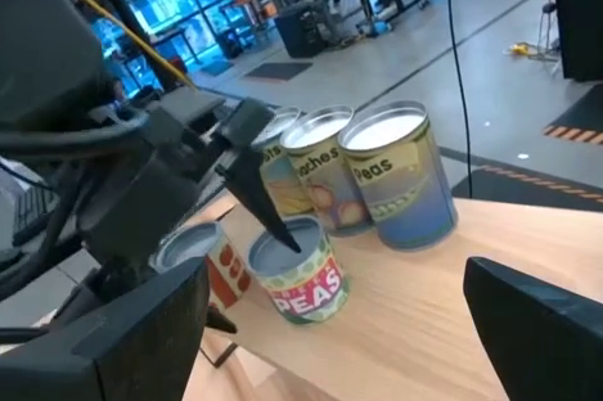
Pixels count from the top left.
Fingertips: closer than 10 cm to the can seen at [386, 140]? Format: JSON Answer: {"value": false}
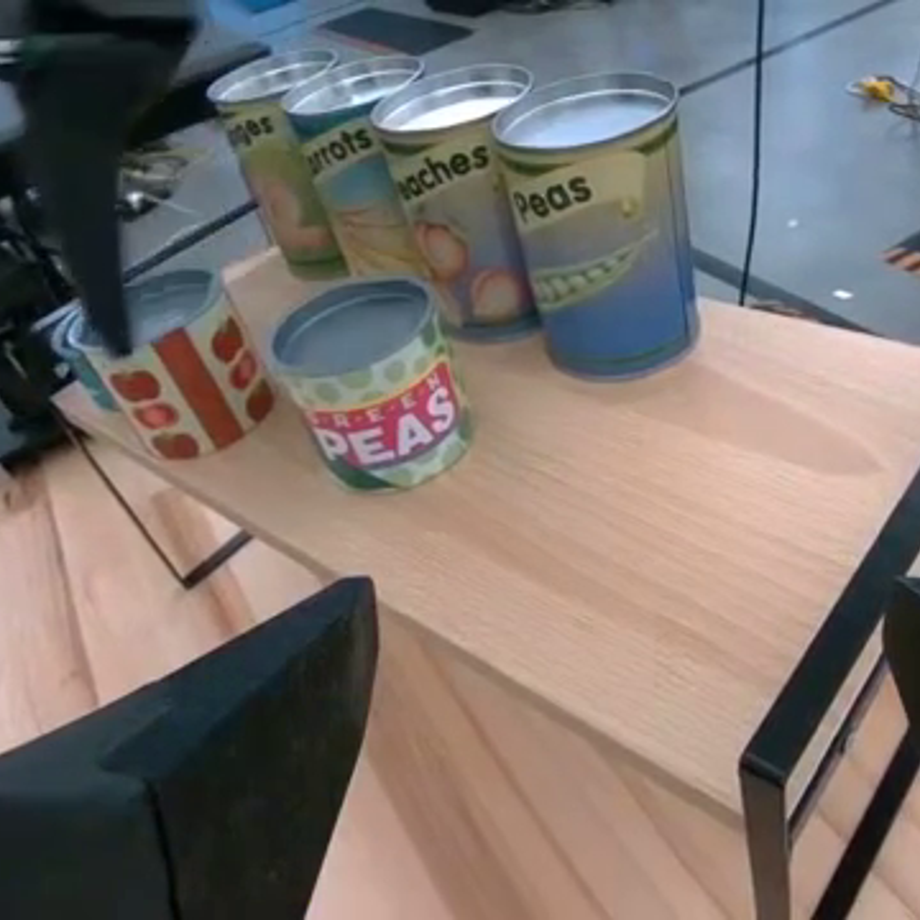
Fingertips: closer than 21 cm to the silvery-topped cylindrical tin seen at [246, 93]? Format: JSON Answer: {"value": false}
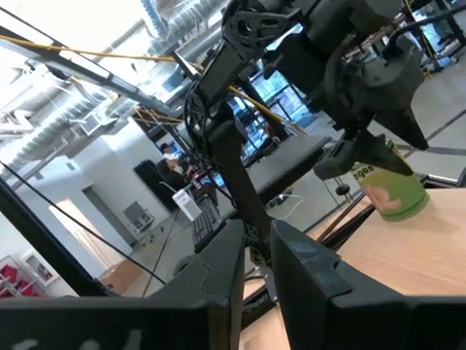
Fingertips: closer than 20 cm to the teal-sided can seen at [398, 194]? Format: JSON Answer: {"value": false}
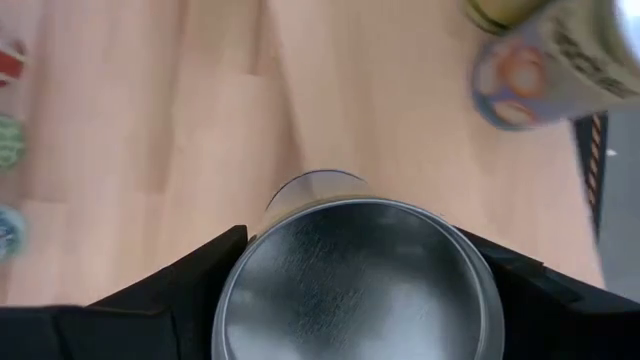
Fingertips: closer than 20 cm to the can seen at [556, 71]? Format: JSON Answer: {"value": true}
